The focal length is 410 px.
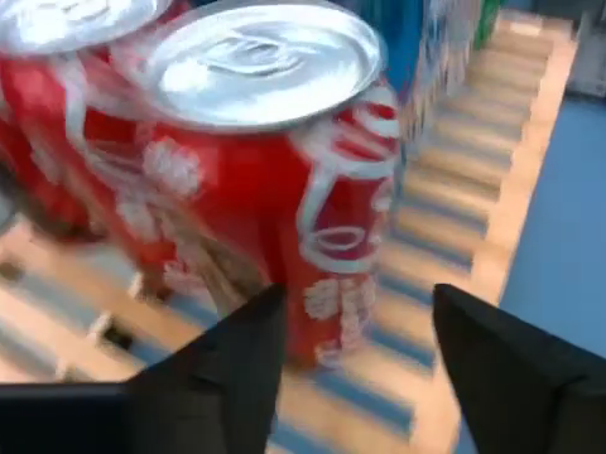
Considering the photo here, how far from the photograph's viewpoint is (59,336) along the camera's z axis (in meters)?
0.195

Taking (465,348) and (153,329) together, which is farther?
(153,329)

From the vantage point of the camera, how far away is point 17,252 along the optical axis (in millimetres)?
223

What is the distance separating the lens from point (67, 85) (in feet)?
0.353

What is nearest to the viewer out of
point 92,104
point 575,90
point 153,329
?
point 92,104

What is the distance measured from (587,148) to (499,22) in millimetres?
249

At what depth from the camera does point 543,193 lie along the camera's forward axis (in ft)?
1.436

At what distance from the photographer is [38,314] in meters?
0.203

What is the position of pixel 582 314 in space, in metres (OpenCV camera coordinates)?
(0.258, 0.081, 0.361)

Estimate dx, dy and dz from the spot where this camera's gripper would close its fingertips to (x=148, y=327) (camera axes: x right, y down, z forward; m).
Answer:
(-0.086, 0.026, 0.082)

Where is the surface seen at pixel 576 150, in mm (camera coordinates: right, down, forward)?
(323, -90, 465)

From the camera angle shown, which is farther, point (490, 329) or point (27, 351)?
point (27, 351)

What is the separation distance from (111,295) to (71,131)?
0.117 metres

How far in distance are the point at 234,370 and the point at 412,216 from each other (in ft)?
0.550

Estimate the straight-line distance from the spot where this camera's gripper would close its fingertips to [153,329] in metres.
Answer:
0.120

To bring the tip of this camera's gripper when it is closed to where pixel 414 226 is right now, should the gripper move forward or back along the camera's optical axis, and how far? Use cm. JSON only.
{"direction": "forward", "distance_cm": 10.3}

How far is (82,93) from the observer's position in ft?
0.347

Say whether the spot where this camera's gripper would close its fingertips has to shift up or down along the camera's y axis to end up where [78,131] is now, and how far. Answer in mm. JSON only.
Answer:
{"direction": "up", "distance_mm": 45}

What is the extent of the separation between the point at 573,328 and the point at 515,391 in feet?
1.199

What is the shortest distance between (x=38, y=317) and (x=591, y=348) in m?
0.412

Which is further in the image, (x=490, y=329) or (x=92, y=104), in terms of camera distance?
(x=92, y=104)

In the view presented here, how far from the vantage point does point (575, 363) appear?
0.201 ft

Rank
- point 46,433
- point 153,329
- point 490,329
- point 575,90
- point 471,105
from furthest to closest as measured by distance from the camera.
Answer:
point 575,90
point 471,105
point 153,329
point 490,329
point 46,433

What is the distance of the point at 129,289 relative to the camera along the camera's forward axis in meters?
0.205

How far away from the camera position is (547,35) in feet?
0.966

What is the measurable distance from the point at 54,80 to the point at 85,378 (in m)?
0.131

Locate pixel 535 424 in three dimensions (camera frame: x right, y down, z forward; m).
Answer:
(0.035, 0.030, 0.059)
